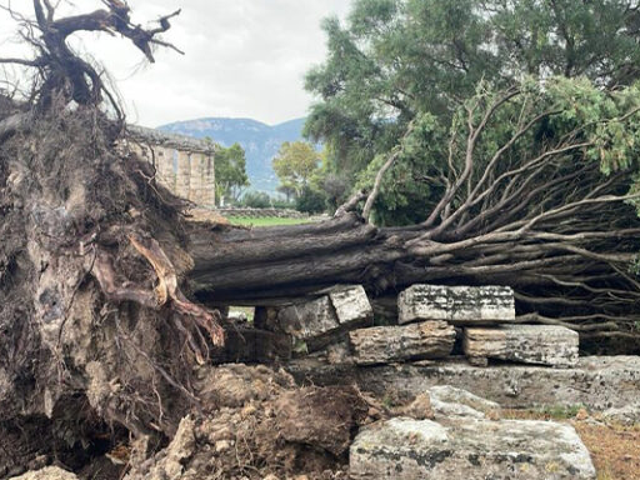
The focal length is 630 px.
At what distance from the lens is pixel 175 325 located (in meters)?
3.88

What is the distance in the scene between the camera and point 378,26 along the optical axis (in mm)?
21381

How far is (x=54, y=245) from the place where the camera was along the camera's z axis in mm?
4168

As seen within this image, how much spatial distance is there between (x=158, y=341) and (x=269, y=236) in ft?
7.28

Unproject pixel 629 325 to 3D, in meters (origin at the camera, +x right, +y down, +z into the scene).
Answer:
(3.47, 0.96, 6.99)

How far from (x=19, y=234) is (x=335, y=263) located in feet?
9.13

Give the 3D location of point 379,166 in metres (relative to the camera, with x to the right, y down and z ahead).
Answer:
(0.81, -0.99, 8.57)

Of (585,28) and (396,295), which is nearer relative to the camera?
(396,295)

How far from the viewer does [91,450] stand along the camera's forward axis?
444cm

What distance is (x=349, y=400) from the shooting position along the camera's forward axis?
3.71m

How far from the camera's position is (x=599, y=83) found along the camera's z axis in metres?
18.7

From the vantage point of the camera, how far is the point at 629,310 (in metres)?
7.01

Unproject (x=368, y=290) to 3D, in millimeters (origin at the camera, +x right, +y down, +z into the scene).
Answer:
(496, 520, 6470)

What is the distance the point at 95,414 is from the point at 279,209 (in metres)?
33.9

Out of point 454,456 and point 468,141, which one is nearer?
point 454,456

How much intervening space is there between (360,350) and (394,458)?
2605 millimetres

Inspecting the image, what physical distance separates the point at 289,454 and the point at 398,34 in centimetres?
1748

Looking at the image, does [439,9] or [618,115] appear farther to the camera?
[439,9]

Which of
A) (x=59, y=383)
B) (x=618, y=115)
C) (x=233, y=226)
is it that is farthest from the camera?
(x=618, y=115)

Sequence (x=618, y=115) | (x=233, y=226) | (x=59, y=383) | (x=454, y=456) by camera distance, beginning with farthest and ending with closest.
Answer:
(x=618, y=115) > (x=233, y=226) > (x=59, y=383) > (x=454, y=456)

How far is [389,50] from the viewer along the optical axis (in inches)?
750

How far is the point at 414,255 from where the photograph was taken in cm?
652

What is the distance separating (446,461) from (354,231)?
3.29 meters
